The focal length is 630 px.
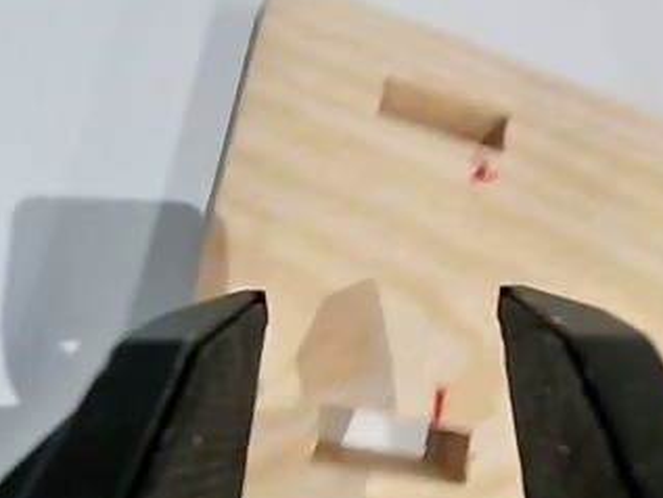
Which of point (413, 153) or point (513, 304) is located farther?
point (413, 153)

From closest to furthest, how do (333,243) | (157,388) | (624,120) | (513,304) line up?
(157,388), (513,304), (333,243), (624,120)

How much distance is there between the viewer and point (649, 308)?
0.531 feet

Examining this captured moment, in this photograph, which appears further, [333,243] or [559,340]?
[333,243]

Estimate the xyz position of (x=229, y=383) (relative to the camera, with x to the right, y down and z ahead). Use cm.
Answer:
(-1.3, 1.7, 8.1)

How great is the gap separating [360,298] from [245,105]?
55 mm

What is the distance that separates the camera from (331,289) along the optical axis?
146mm

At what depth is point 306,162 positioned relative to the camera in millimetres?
155

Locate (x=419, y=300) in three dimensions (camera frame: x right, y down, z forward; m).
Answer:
(0.021, 0.012, 0.149)

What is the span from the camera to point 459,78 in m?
0.17

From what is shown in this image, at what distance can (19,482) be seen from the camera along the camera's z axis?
0.06 metres

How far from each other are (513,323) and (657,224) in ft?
0.34

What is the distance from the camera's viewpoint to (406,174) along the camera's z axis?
0.520 ft

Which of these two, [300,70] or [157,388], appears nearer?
[157,388]

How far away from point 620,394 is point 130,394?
0.05 meters

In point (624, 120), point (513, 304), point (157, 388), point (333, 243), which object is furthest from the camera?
point (624, 120)

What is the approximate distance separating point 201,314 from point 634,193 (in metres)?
0.14

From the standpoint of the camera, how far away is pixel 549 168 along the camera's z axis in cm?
16.8

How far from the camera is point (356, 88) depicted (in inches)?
6.44

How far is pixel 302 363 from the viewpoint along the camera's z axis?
140 millimetres

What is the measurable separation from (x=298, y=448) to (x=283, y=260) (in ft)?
0.14

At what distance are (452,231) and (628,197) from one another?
0.182 feet

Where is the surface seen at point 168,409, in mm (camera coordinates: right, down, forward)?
(-16, 16, 66)
